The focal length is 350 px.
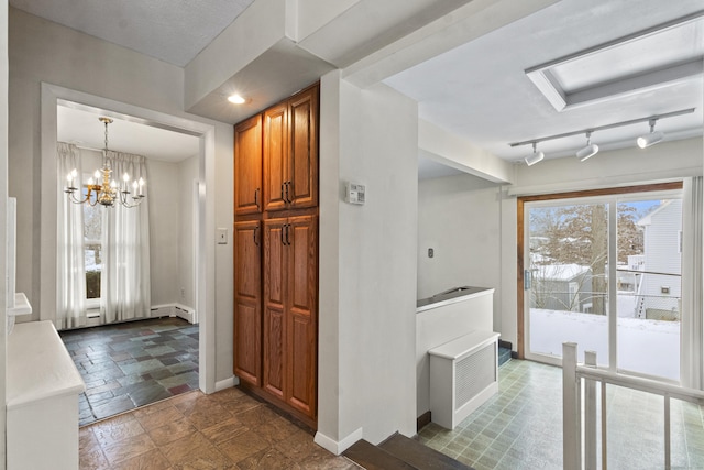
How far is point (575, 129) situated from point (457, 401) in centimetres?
273

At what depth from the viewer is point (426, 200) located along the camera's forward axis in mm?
5680

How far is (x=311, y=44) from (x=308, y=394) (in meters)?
1.97

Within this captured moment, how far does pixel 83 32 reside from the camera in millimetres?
2156

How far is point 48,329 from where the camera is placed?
1.77m

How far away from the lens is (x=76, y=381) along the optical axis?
3.73 feet

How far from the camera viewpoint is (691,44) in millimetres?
1964

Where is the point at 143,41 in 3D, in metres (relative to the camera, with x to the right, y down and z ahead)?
(-1.34, -1.24, 2.24)

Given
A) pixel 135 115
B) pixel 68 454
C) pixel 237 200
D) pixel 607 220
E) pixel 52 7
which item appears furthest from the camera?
pixel 607 220

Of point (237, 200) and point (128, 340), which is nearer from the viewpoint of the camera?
point (237, 200)

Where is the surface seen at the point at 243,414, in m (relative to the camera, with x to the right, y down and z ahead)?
(-0.73, 1.21, 2.37)

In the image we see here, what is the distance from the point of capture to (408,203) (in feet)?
8.33

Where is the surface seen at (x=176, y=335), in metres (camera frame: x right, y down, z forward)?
(-2.26, 1.29, 4.50)

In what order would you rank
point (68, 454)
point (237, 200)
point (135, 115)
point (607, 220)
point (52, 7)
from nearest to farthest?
point (68, 454)
point (52, 7)
point (135, 115)
point (237, 200)
point (607, 220)

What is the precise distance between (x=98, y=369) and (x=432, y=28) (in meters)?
3.89

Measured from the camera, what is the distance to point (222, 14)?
1995 mm

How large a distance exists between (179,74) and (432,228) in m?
4.08

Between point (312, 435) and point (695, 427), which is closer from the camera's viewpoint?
point (312, 435)

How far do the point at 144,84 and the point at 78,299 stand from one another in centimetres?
386

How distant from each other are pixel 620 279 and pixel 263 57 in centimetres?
455

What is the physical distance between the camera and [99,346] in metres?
4.04

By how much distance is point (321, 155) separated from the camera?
2.06 meters
